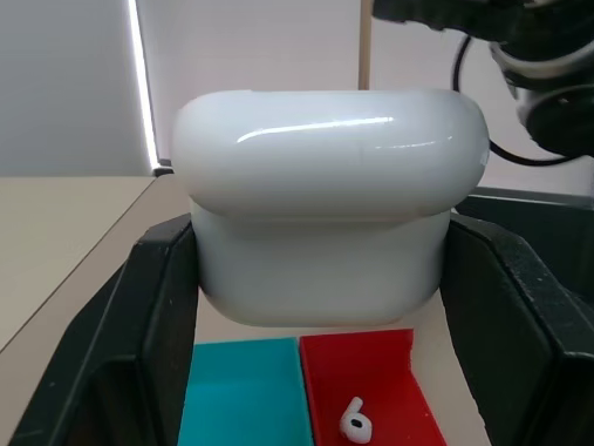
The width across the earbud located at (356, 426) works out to 15 mm.
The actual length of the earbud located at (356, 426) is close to 24 mm.
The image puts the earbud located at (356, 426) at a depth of 245 mm.
